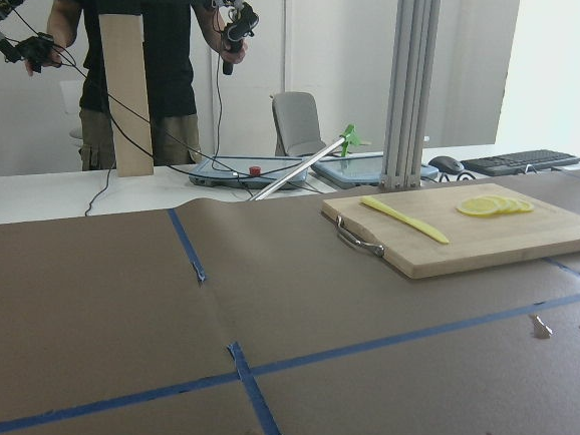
Question: What distance separates the surface at [168, 332] from the surface at [258, 374]? (Unit: meters)
Answer: Around 0.097 metres.

Question: Judge whether the surface at [168, 332] lies more than 0.7 metres away from the camera.
Answer: No.

Question: How far away from the viewer does the surface at [352, 201] sit? (Unit: meters)
Answer: Somewhere near 0.691 metres.

Question: Does the gap between the lens and the surface at [447, 233] exceed 0.4 metres?
Answer: Yes.

Question: Check whether the distance from the camera to the surface at [393, 144] is below 1 metre.
Answer: Yes.

Question: Along the viewing direction, how far away is the surface at [476, 193]? (Unit: meters)
Answer: About 0.743 metres.

Question: What distance is the surface at [541, 394] from the camera at? (Unit: meters)
Answer: 0.338 metres, roughly.

Question: The surface at [393, 144] and the surface at [447, 233]: distance? (Unit: meters)
Answer: About 0.238 metres, straight-line.

